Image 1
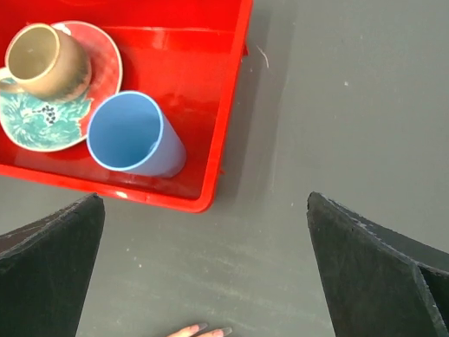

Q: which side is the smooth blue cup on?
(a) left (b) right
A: (a)
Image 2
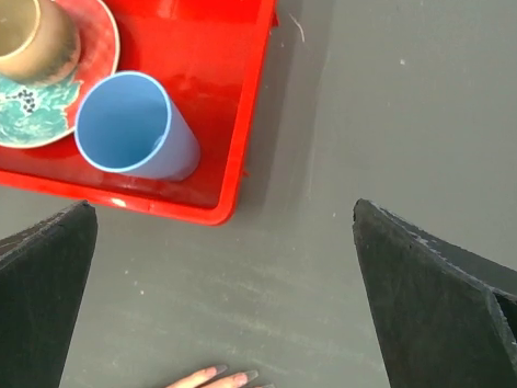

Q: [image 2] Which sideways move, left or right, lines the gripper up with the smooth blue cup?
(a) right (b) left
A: (b)
